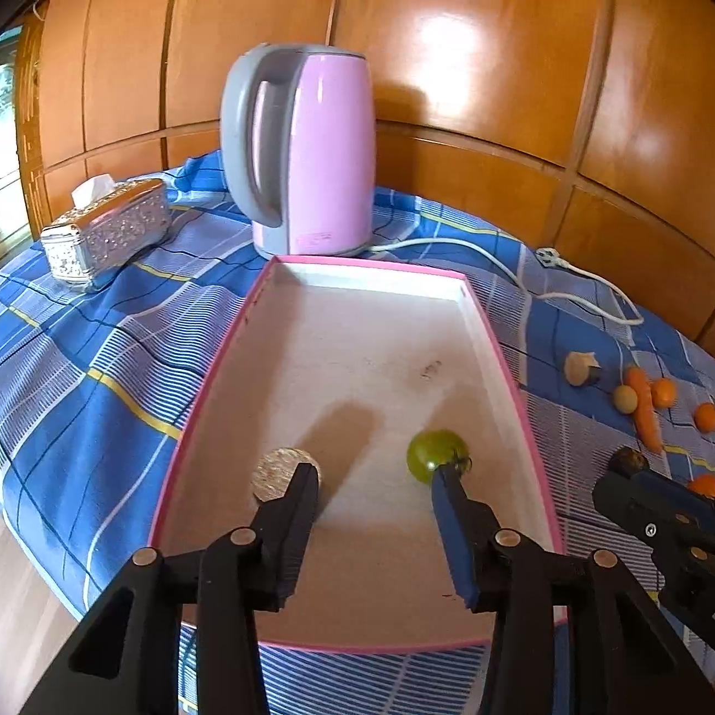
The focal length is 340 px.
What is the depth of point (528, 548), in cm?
7.0
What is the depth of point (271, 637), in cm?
11.6
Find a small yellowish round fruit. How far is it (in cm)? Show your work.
Pixel: (432, 447)
Edges: (408, 466), (461, 439)
Span in the image = sqrt((461 - 408)^2 + (466 - 439)^2) = 59 px
Actual span ≈ 3.2 cm
Depth = focal length * actual span / span in the image = 340 * 3.2 / 59 = 18.4 cm
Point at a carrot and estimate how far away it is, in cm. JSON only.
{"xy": [634, 375], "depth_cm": 27.2}
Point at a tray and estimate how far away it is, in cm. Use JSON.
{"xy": [337, 358], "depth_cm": 24.7}
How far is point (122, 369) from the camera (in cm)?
20.6
